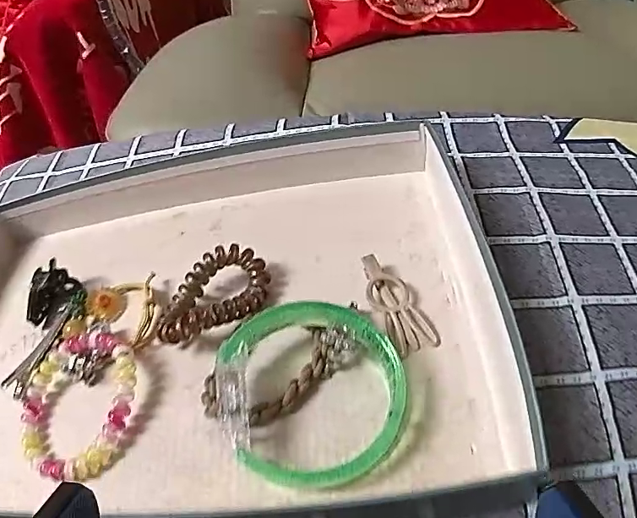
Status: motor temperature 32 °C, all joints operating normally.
Say which is more distant from the camera: the spot at pixel 537,106 or the spot at pixel 420,168.
The spot at pixel 537,106
Farther one, the shallow white tray near 498,308 or the beige clip near 402,304?
The beige clip
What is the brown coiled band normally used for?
It is normally used for tying back hair.
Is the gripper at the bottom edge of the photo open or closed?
It is open.
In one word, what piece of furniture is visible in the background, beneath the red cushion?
Sofa
what is distance of the spot at pixel 264,29 to the camera
79.2 cm
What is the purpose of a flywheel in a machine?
A flywheel stores rotational energy and helps to keep the speed of the machine steady.
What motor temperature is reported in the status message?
32 °C
